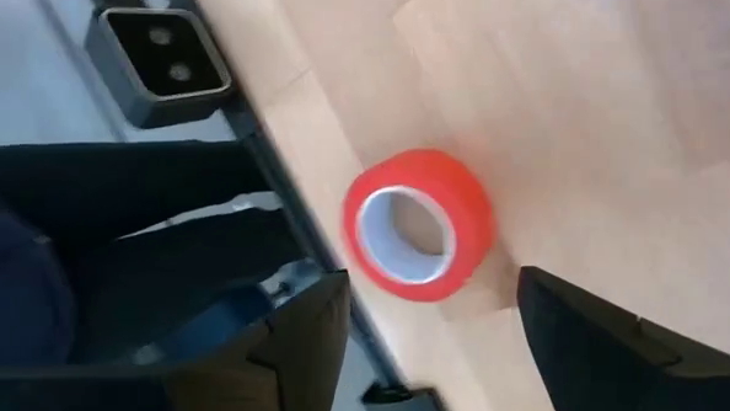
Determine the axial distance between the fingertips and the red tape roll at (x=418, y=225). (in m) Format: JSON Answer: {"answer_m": 0.077}
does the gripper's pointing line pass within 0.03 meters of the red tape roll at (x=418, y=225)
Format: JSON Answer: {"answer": true}
